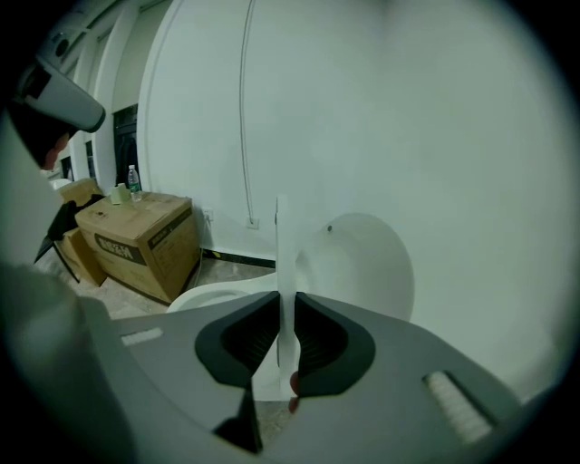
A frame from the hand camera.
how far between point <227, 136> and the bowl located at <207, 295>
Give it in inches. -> Around 31.9 inches
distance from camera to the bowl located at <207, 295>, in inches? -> Around 17.4 inches
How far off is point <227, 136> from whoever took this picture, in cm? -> Around 65.3 centimeters
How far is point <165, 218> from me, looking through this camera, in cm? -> Around 53.6 centimeters
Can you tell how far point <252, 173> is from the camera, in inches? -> Around 30.5 inches
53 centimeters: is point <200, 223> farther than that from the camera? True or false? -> True
